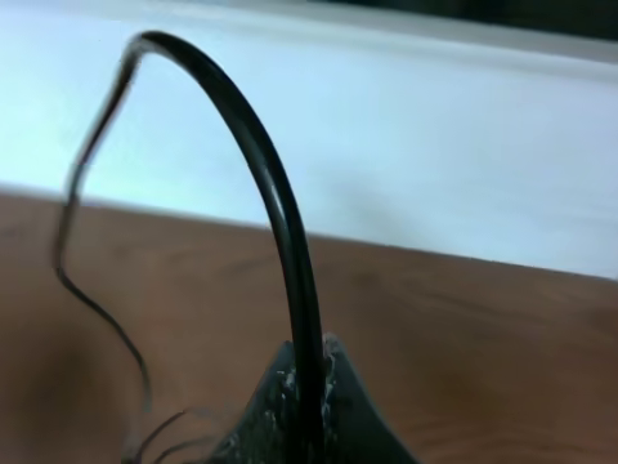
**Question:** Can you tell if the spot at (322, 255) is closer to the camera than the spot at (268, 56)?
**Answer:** No

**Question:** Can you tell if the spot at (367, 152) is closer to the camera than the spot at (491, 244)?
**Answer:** Yes

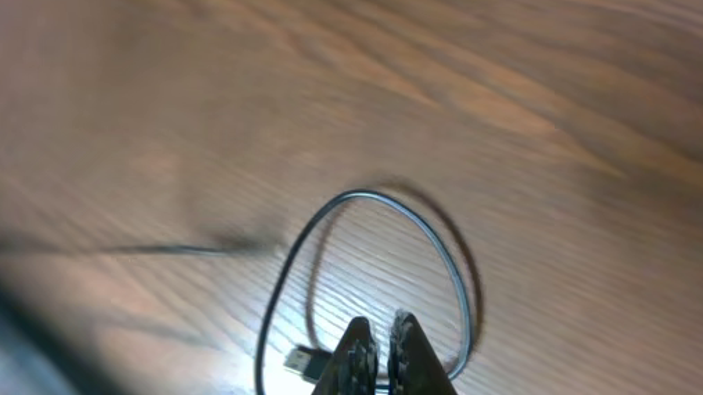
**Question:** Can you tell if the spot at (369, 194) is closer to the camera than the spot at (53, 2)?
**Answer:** Yes

